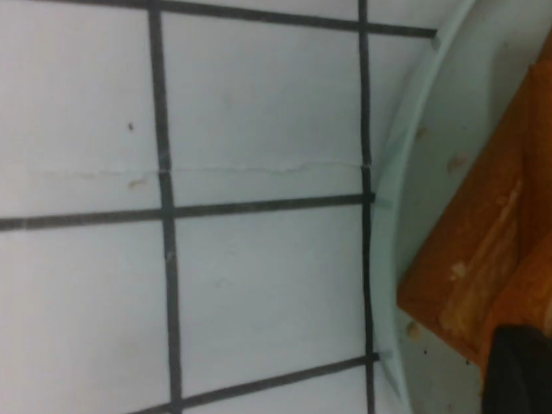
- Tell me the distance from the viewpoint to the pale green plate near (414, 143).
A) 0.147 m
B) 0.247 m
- A) 0.147 m
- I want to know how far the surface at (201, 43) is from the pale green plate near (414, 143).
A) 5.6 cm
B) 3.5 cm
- A) 5.6 cm
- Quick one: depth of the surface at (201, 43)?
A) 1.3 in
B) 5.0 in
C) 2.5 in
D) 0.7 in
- B) 5.0 in
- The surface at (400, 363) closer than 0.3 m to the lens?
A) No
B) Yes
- B) Yes
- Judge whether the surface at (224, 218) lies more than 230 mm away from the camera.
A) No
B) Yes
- A) No
